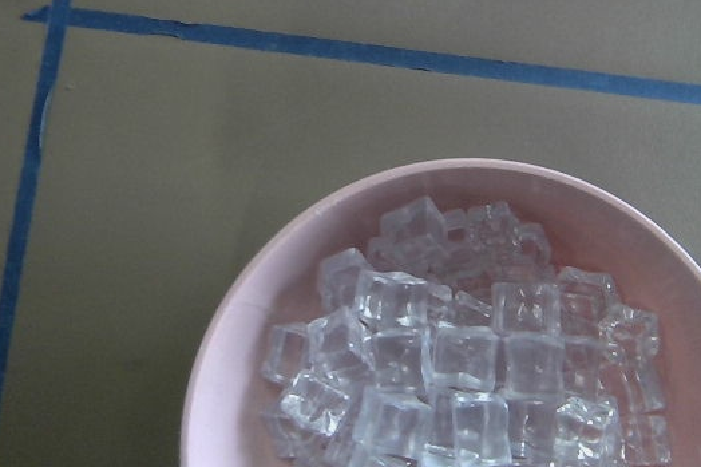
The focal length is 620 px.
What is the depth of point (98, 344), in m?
0.315
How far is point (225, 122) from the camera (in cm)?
32.0
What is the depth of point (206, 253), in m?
0.317
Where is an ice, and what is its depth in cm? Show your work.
Location: (463, 351)
Edge pixels: (433, 357), (496, 360)
Size in pixels = sqrt((496 - 433)**2 + (360 - 357)**2) = 63 px
Actual size ~ 2.6 cm
Depth = focal length * actual size / size in pixels = 620 * 2.6 / 63 = 25.6 cm
